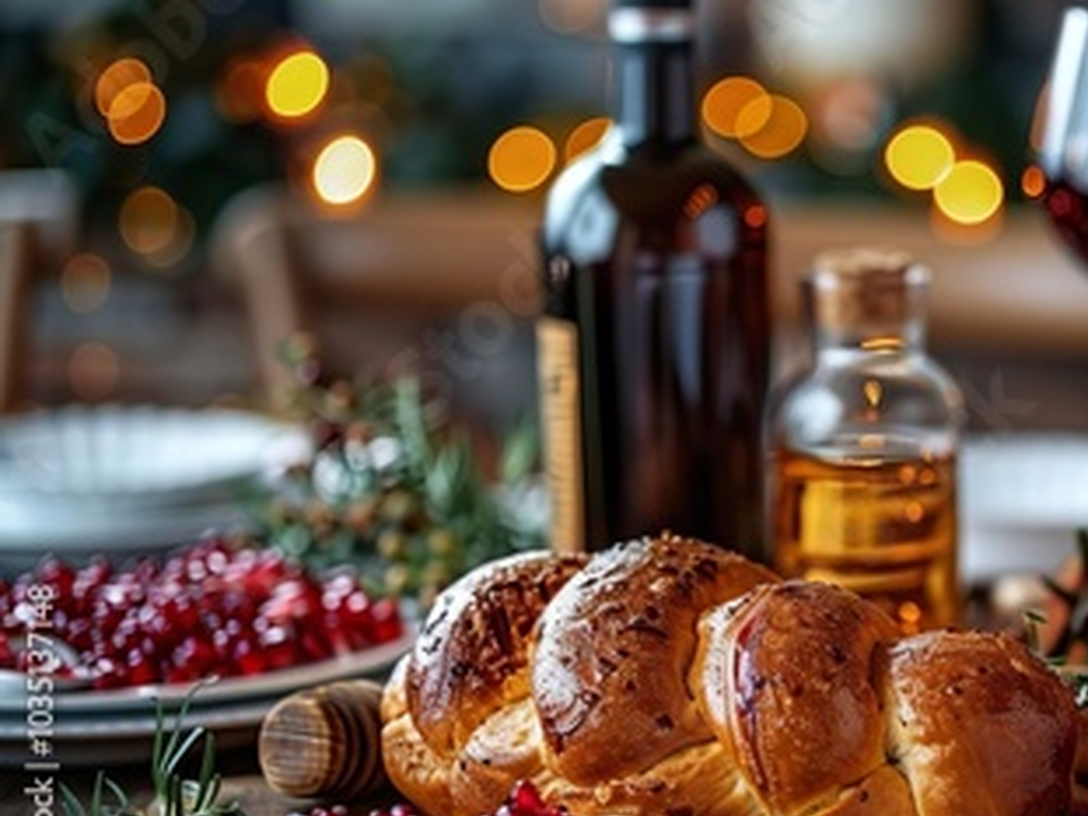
The true width of the glass bottle of honey at [869, 446] is 0.07 m.
The braided challah loaf lies at roughly 1.32 m from the camera.
From one end to the other, the glass bottle of honey at [869, 446] is roughly 0.15 m.
The distance from the white plate at [1072, 481] to the glass bottle of honey at [869, 446] is 0.44 m.
